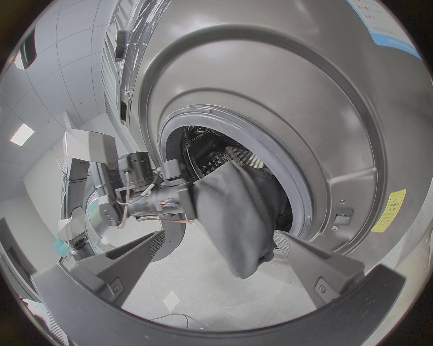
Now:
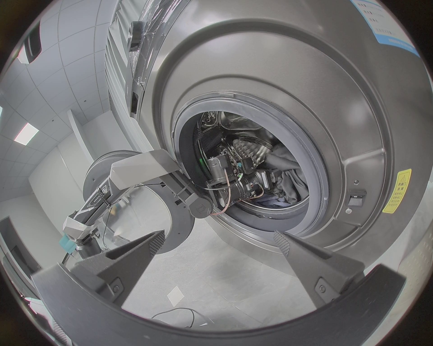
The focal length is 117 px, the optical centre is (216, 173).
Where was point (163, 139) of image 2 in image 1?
[151, 147]
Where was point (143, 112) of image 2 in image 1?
[131, 120]
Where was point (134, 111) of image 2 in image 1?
[124, 119]
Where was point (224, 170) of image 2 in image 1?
moved
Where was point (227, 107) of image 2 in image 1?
[205, 122]
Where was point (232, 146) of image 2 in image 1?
[224, 153]
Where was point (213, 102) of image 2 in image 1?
[192, 116]
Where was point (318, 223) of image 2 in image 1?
[303, 238]
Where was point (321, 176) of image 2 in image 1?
[304, 195]
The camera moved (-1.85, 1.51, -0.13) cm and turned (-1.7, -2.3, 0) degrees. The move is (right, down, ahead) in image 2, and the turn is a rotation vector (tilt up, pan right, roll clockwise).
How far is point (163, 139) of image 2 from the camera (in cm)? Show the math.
In image 1: (151, 147)
Lens distortion: too large to triangulate
Estimated depth ≈ 29.5 cm
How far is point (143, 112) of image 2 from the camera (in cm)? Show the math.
In image 1: (131, 120)
Lens distortion: too large to triangulate
Estimated depth ≈ 25.4 cm
